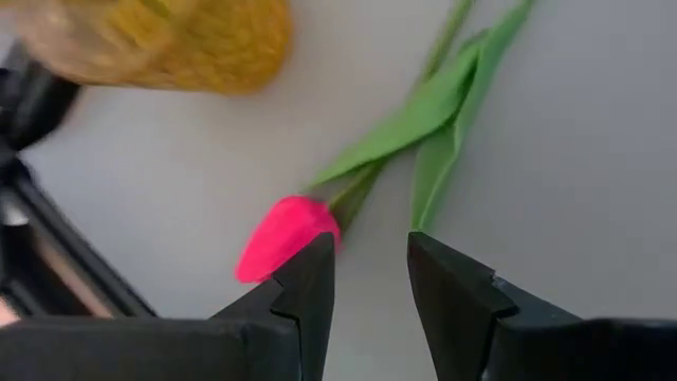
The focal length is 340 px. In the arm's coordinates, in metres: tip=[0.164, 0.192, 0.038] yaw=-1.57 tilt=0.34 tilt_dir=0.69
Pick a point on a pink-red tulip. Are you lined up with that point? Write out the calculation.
Pink-red tulip: pixel (286, 235)
Spot straight below the gripper: (387, 227)
Offset right in the image ≈ -0.040 m
Offset up in the image ≈ -0.001 m
Image right, in the arm's axes = (cos(yaw), sin(yaw)) = (cos(-1.57), sin(-1.57)) = (0.001, -1.000)
Image up, in the arm's axes = (-sin(yaw), cos(yaw)) = (1.000, 0.001)
Move = offset right × image right + offset up × image up = -0.040 × (0.001, -1.000) + (-0.001) × (1.000, 0.001) = (-0.001, 0.040) m
Goal = tip + move = (0.164, 0.192) + (-0.001, 0.040) = (0.163, 0.232) m
Length of the move = √((-0.001)² + 0.040²) = 0.040 m
Lined up (within 0.02 m)? 0.040 ≥ 0.02, so no
